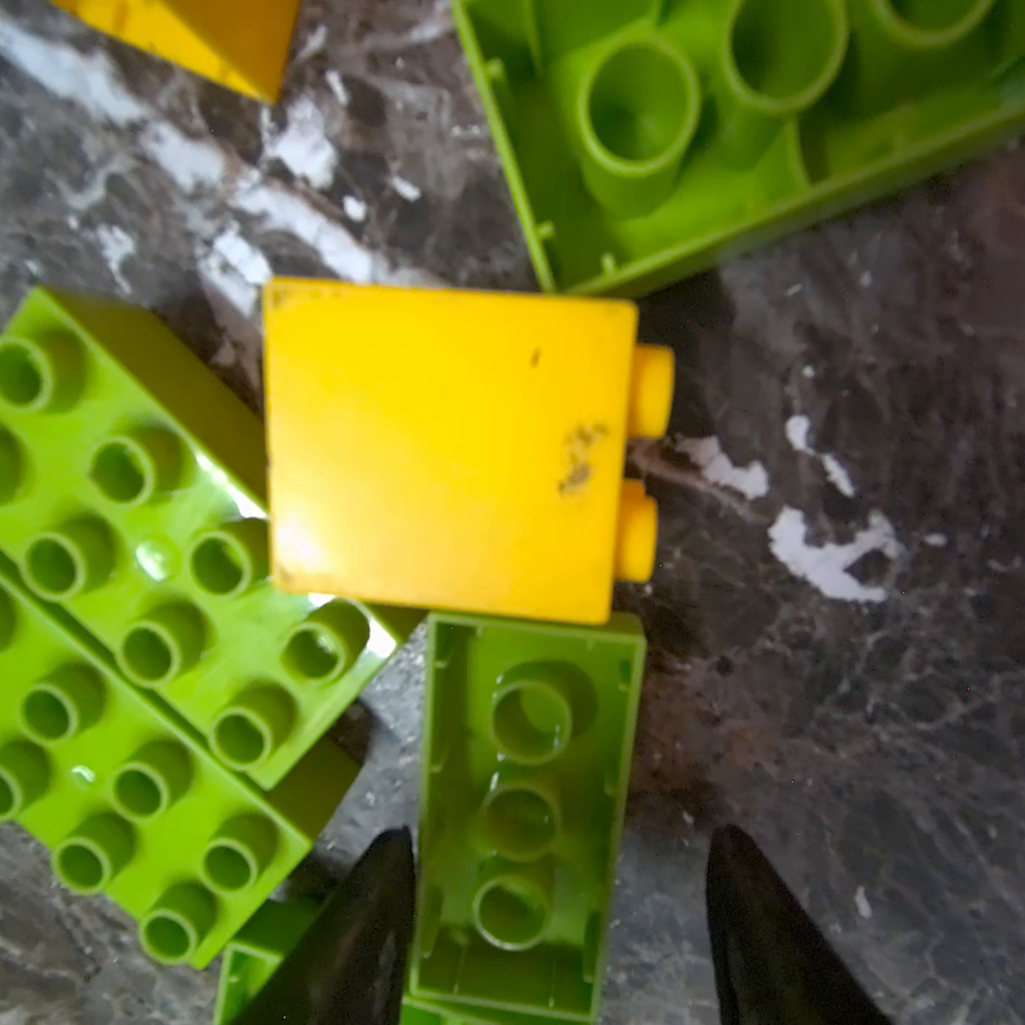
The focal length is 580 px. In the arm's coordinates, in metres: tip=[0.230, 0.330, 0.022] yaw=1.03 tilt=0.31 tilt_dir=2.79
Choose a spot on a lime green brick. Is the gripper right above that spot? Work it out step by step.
Lime green brick: pixel (530, 688)
Spot straight below the gripper: (558, 854)
Gap right in the image ≈ -0.005 m
Gap up in the image ≈ 0.027 m
Image right, in the arm's axes = (cos(yaw), sin(yaw)) = (cos(1.03), sin(1.03)) = (0.515, 0.857)
Image up, in the arm's axes = (-sin(yaw), cos(yaw)) = (-0.857, 0.515)
Move = gap right × image right + gap up × image up = -0.005 × (0.515, 0.857) + 0.027 × (-0.857, 0.515) = (-0.026, 0.010) m
New position = tip + move = (0.230, 0.330) + (-0.026, 0.010) = (0.204, 0.340) m
Distance to move = √((-0.026)² + 0.010²) = 0.028 m
Lined up (within 0.02 m)? 0.028 ≥ 0.02, so no
